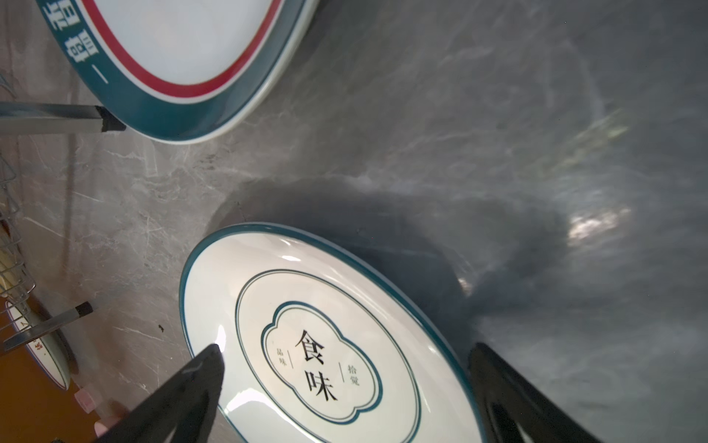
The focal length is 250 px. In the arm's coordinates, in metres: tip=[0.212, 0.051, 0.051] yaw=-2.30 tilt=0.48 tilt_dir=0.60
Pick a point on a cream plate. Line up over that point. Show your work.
Cream plate: pixel (343, 368)
Spot straight below the gripper: (367, 312)
Error right in the image ≈ -0.015 m
Error up in the image ≈ -0.049 m
Image right, in the arm's axes = (cos(yaw), sin(yaw)) = (cos(-2.30), sin(-2.30)) = (-0.666, -0.746)
Image up, in the arm's axes = (-sin(yaw), cos(yaw)) = (0.746, -0.666)
Move = error right * image right + error up * image up = -0.015 * (-0.666, -0.746) + (-0.049) * (0.746, -0.666) = (-0.027, 0.044) m
Goal = tip + move = (0.212, 0.051) + (-0.027, 0.044) = (0.185, 0.095) m
Length of the move = sqrt((-0.027)^2 + 0.044^2) = 0.052 m
Lined up before moving (within 0.02 m)? 0.052 >= 0.02, so no
